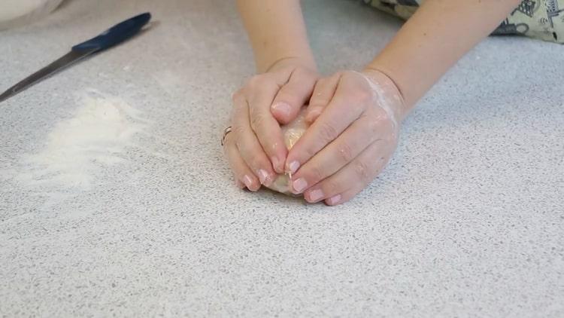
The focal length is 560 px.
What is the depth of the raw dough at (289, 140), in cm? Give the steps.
Edges: (303, 108), (285, 194)
True span: about 7.7 cm
Span in pixels = sqrt((303 - 285)^2 + (194 - 108)^2) = 88 px
Depth = focal length * true span / span in pixels = 560 * 7.7 / 88 = 49.0 cm
